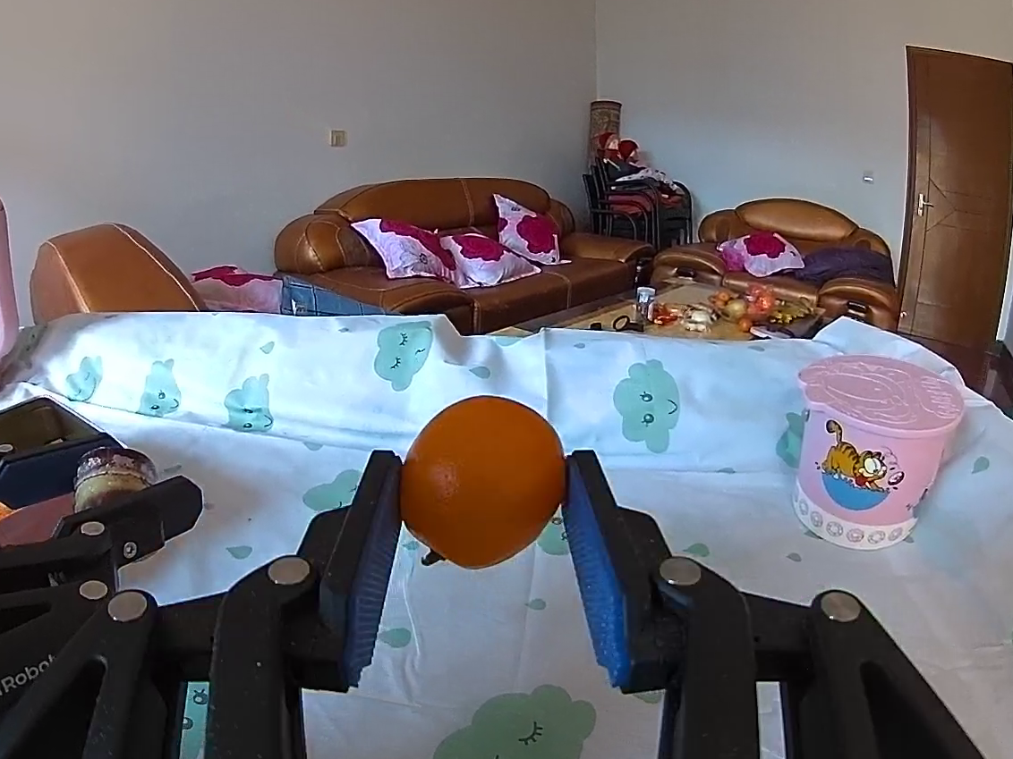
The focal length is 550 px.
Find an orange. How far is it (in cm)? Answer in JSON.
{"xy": [483, 472], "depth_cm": 10.5}
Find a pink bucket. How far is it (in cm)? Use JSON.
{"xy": [881, 424], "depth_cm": 20.9}
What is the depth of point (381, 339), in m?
0.404
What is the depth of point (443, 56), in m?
3.079
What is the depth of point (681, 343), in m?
0.378
